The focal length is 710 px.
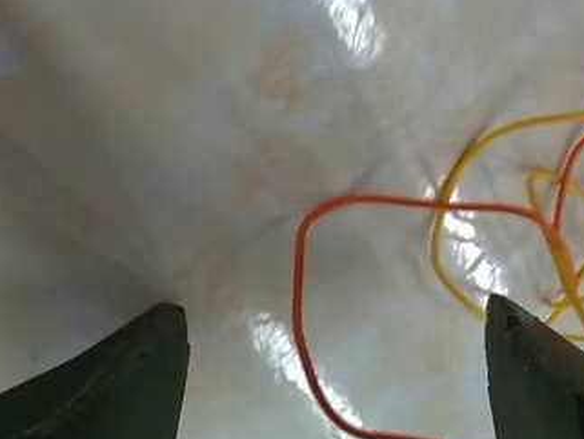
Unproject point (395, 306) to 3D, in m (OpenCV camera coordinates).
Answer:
(0.026, 0.022, 0.178)

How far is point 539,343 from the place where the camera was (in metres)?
0.11

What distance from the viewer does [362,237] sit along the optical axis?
0.16m

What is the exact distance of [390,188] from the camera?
6.37 inches

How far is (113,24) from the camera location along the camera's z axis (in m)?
0.12

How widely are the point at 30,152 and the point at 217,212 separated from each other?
0.125 ft

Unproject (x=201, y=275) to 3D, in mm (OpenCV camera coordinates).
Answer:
(-19, 12, 152)

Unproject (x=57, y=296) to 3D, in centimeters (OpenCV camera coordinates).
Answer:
(-4.6, 1.5, 14.1)

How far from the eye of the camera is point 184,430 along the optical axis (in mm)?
168

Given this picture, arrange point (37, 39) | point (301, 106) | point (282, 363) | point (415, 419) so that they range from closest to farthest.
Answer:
point (37, 39) → point (301, 106) → point (282, 363) → point (415, 419)

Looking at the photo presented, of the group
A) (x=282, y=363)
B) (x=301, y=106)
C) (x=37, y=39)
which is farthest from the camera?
(x=282, y=363)

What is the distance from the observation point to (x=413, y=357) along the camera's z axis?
0.19 meters

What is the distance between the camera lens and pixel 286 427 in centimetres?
18.1

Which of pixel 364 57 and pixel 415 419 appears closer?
pixel 364 57

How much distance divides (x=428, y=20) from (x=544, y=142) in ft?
0.16

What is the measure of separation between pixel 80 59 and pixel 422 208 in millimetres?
84

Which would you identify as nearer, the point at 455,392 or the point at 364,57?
the point at 364,57

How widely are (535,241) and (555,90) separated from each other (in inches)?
1.65

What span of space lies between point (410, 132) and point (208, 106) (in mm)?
47

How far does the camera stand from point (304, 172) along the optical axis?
15.1cm

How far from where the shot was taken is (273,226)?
0.15 metres

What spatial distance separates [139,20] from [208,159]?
30 mm

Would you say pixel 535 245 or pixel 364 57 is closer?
pixel 364 57
